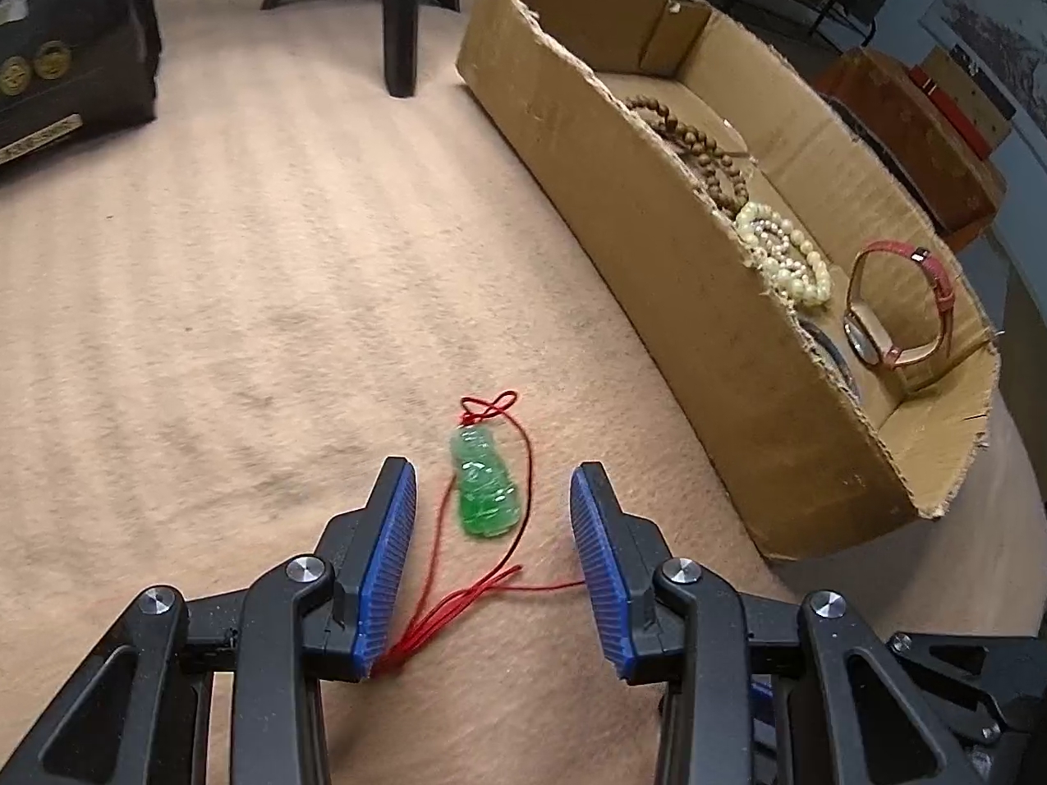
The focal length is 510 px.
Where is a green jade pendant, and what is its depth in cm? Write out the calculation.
Location: (488, 496)
Endpoints: (478, 425), (493, 536)
Apparent span = sqrt((493 - 478)^2 + (536 - 425)^2) = 112 px
Physical span: about 3.1 cm
Distance from the camera = focal length * physical span / apparent span = 510 * 3.1 / 112 = 14.1 cm
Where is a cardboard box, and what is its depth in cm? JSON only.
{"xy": [821, 474], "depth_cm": 10.6}
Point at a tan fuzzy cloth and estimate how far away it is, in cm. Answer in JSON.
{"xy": [159, 351], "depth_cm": 12.5}
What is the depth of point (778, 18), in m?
1.853
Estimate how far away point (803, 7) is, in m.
1.896
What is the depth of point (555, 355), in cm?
15.8
